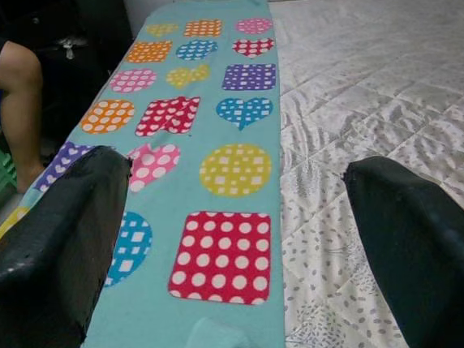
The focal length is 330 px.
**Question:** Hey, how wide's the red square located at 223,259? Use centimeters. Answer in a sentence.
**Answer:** From the image, the width of the red square located at 223,259 is estimated at 13.1 cm.

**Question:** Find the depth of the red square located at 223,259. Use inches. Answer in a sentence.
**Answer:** In camera coordinates, the red square located at 223,259 has a depth of 18.1 in.

